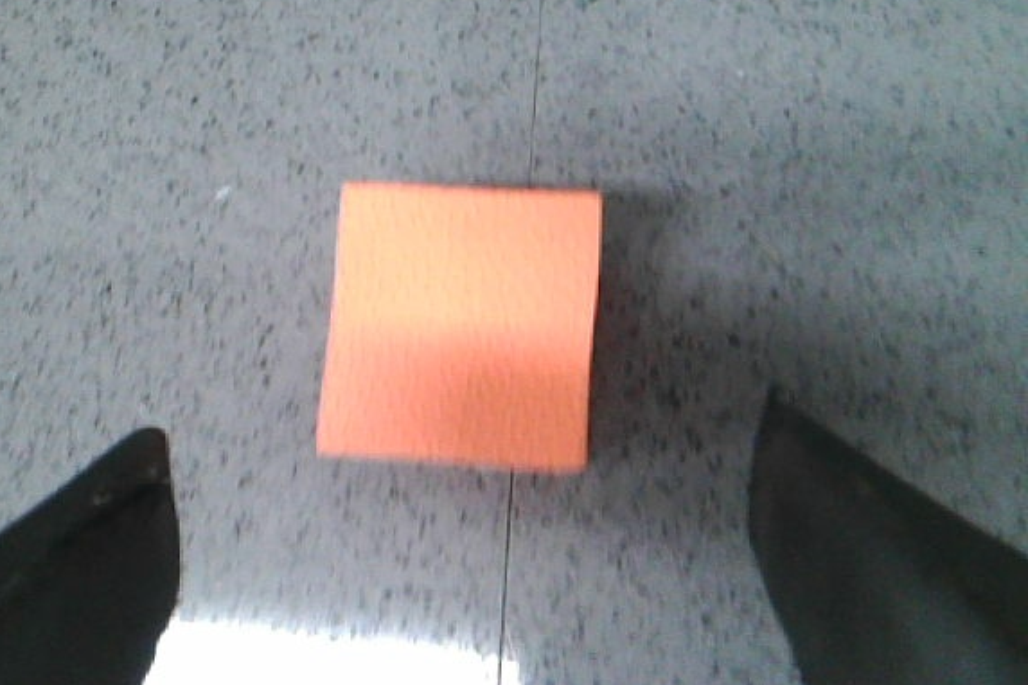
Prompt: Not the length, the width: how wide is the orange cube?
Response: 0.058 m

Prompt: Guess how far the orange cube is from the lens.
Response: 0.195 m

